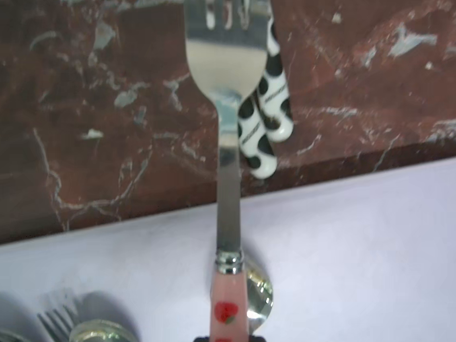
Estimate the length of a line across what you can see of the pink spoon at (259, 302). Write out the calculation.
Physical size ≈ 3.5 cm
Opposite edges: (256, 263), (262, 324)
Apparent size = sqrt((262 - 256)^2 + (324 - 263)^2) = 61 px
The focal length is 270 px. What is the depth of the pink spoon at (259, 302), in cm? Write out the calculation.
Depth = focal length * physical size / apparent size = 270 * 3.5 / 61 = 15.5 cm
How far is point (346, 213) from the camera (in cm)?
15.5
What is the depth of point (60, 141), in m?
0.153
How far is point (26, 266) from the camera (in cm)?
16.2
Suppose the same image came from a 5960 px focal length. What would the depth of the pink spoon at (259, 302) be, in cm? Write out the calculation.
Depth = focal length * physical size / apparent size = 5960 * 3.5 / 61 = 342.0 cm
